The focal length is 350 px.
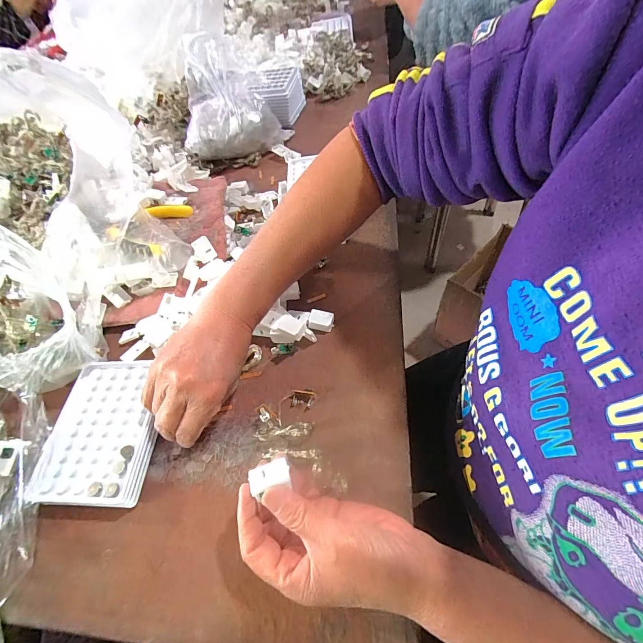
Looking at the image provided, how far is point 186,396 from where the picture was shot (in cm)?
27.6

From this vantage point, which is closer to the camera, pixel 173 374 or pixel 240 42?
pixel 173 374

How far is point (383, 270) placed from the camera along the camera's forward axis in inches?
16.43

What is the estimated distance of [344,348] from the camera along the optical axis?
363 mm

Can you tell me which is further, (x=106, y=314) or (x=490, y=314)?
(x=106, y=314)

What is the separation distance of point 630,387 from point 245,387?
29.2 cm

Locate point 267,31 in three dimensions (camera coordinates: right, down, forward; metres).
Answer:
(-0.130, -0.692, 0.843)

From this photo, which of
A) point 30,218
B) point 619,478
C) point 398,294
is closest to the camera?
point 619,478

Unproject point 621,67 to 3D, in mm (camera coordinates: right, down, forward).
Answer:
(141, -119, 166)

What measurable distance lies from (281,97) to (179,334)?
19.62 inches

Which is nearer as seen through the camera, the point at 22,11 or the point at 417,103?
the point at 417,103

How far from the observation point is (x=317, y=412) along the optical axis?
0.329 metres

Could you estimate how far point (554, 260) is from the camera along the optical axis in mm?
210

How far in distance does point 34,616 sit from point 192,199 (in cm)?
44.7

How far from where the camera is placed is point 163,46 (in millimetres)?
705

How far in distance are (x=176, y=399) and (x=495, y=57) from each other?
313 mm

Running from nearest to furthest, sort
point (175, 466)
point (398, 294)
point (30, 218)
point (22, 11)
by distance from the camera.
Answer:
point (175, 466)
point (398, 294)
point (30, 218)
point (22, 11)

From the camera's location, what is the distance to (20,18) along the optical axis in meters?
1.309

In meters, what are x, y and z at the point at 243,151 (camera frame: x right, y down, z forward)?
(-0.128, -0.277, 0.577)

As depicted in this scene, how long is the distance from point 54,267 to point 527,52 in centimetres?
47.1

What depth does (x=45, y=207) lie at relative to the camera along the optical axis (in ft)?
1.449

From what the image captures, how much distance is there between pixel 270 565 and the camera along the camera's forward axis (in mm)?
226
